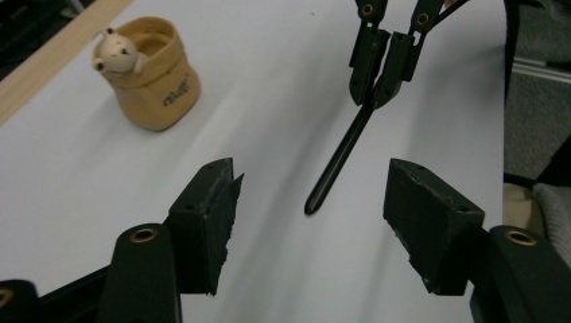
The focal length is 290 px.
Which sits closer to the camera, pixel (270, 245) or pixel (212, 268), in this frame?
Pixel (212, 268).
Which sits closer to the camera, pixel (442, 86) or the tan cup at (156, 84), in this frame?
The tan cup at (156, 84).
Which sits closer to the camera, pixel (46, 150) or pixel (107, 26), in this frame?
Pixel (46, 150).
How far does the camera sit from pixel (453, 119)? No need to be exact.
Around 0.29 m.
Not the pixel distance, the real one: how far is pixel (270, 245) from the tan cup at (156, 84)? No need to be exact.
Around 0.17 m.
